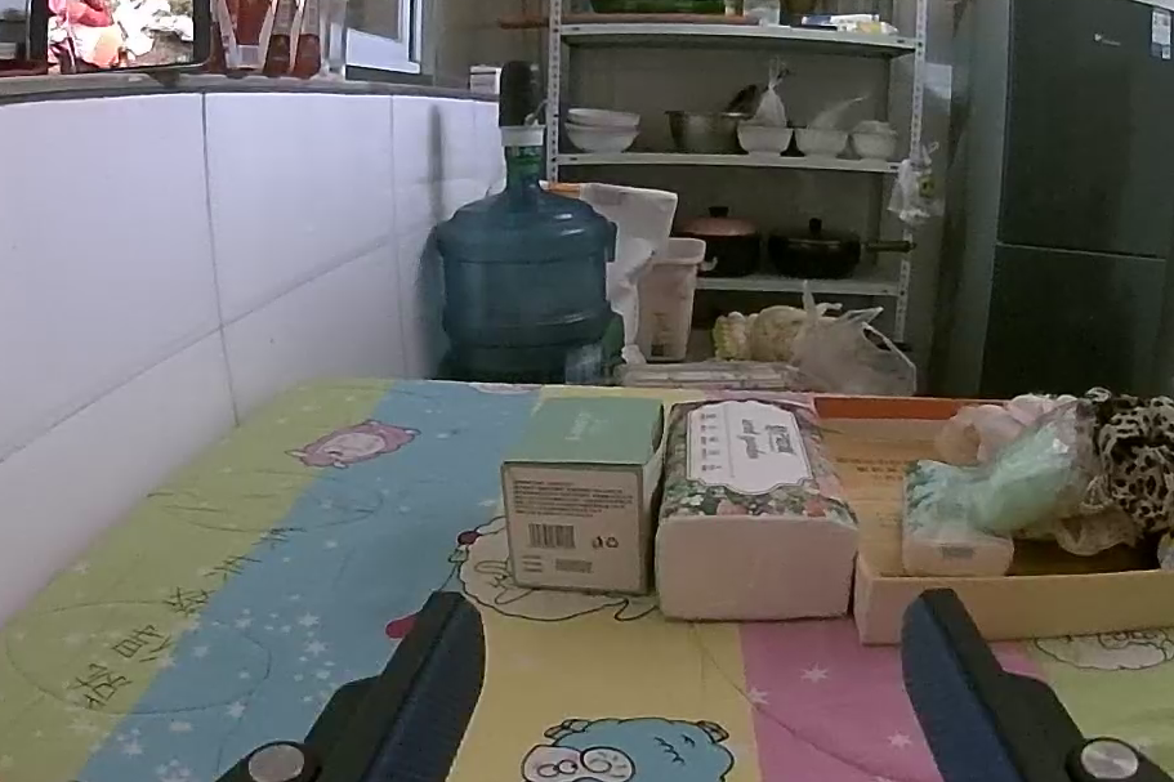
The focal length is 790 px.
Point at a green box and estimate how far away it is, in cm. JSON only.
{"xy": [580, 470], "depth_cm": 34.3}
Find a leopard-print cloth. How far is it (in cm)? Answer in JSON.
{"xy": [1160, 459], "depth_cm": 34.8}
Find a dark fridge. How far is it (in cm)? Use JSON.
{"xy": [1067, 80], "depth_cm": 179.1}
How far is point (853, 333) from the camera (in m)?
1.261
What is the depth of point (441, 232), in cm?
112.2
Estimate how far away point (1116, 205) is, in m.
1.919
